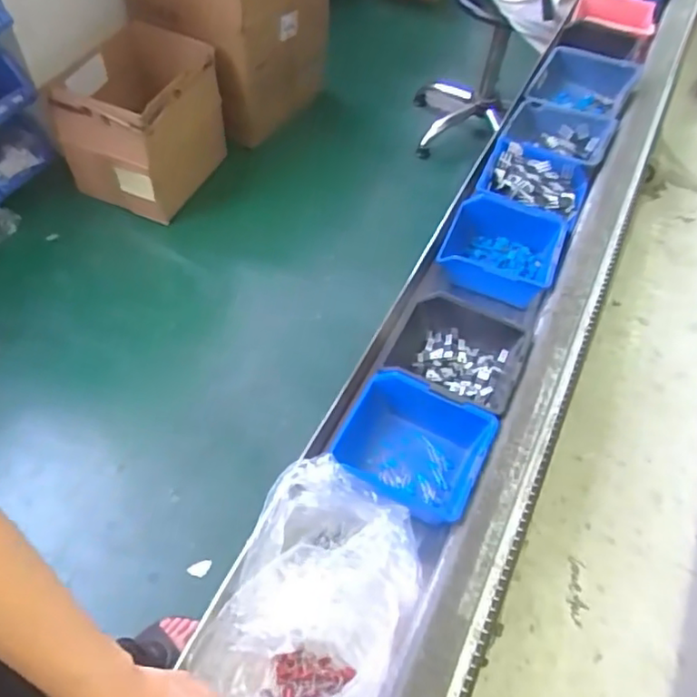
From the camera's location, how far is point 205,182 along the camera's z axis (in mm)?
1794

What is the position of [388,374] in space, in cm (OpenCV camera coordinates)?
(4.1, 2.6, 62.9)

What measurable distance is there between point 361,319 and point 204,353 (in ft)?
1.311

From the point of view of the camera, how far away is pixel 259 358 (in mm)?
1515

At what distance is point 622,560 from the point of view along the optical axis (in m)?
0.635

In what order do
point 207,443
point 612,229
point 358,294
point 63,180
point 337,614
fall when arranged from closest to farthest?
point 337,614
point 612,229
point 207,443
point 358,294
point 63,180

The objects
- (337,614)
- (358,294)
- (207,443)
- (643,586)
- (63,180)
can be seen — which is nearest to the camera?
(337,614)

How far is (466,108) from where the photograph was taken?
175.7cm

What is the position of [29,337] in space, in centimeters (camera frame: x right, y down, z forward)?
(-81.5, -2.9, 157.8)

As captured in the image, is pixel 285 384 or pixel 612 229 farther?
pixel 285 384

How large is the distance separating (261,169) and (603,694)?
162.8 centimetres

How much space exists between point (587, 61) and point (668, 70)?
140 millimetres

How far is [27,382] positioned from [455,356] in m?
1.248

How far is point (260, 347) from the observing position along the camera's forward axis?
1531mm

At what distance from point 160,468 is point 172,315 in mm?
411

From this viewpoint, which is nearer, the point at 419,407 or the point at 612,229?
the point at 419,407

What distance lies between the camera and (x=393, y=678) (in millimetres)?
480

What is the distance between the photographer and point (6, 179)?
172.3 centimetres

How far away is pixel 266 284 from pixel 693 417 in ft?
3.668

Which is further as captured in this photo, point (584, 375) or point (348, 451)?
point (584, 375)

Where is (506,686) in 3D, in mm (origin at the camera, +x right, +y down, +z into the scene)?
(145, 310, 566)

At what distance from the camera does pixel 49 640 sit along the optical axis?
1.155ft

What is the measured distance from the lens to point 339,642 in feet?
1.747
